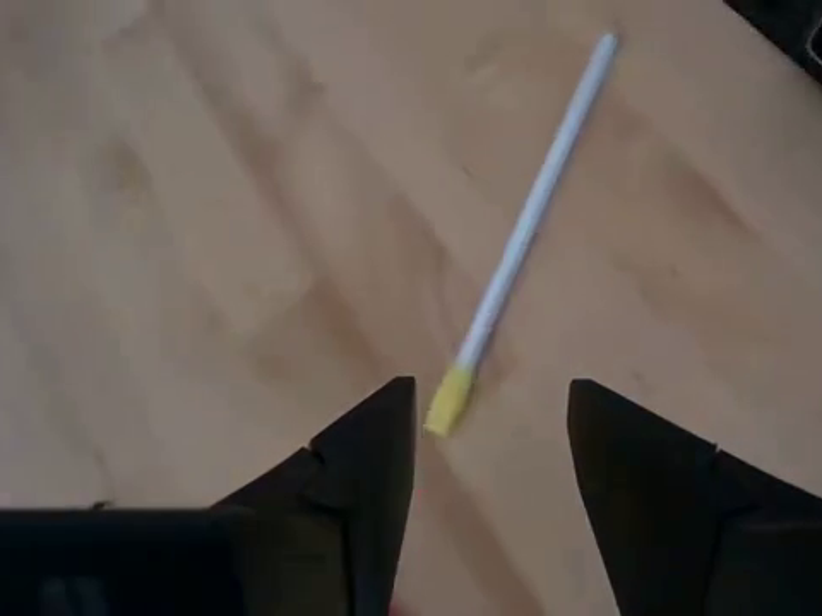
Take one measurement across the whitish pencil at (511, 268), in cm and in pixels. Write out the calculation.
True size ≈ 18.0 cm
Edges: (435, 434), (618, 38)
Size in pixels = √((618 - 435)² + (434 - 38)²) = 436 px
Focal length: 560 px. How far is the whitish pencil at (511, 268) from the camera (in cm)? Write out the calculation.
Depth = focal length · true size / size in pixels = 560 · 18.0 / 436 = 23.1 cm
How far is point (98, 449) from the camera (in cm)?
23.8
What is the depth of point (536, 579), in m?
0.192
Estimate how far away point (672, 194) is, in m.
0.214
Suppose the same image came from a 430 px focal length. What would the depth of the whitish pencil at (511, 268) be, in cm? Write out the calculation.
Depth = focal length · true size / size in pixels = 430 · 18.0 / 436 = 17.8 cm
